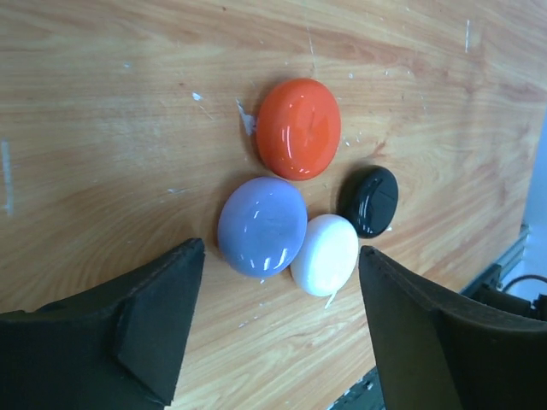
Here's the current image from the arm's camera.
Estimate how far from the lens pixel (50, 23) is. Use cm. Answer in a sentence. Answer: Pixel (50, 23) lies at roughly 10.0cm from the camera.
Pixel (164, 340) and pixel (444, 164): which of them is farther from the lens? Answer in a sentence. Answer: Between pixel (164, 340) and pixel (444, 164), the more distant from the lens is pixel (444, 164).
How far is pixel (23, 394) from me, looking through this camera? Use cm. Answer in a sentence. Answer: In this image, the depth of pixel (23, 394) is roughly 5.5cm.
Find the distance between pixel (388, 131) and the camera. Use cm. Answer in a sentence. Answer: The depth of pixel (388, 131) is 23.9cm.
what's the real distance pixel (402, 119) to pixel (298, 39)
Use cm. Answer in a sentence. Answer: The 3D distance between pixel (402, 119) and pixel (298, 39) comes to 11.8cm.
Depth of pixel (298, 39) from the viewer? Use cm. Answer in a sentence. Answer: The z-distance from the camera to pixel (298, 39) is 16.5cm.
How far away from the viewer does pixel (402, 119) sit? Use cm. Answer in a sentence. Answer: The depth of pixel (402, 119) is 24.8cm.
